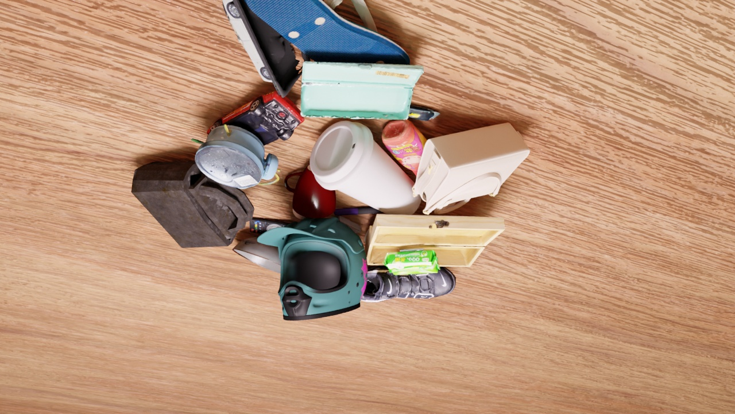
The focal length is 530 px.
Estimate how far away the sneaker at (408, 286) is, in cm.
121.7
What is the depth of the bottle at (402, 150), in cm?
98.1
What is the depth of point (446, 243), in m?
1.07
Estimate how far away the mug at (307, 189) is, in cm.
104.0
